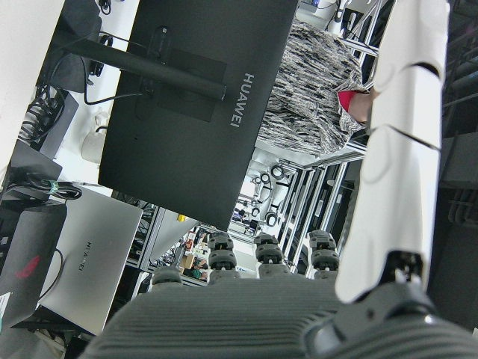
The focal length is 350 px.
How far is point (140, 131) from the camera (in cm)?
73.4
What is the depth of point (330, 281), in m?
0.113
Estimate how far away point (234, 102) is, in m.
0.690
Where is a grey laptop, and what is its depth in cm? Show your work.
Location: (97, 235)
Endpoints: (67, 318), (108, 197)
Size in the image = sqrt((108 - 67)^2 + (318 - 197)^2) = 128 px
Real size: about 31.0 cm
Distance = focal length * real size / size in the image = 350 * 31.0 / 128 = 84.8 cm
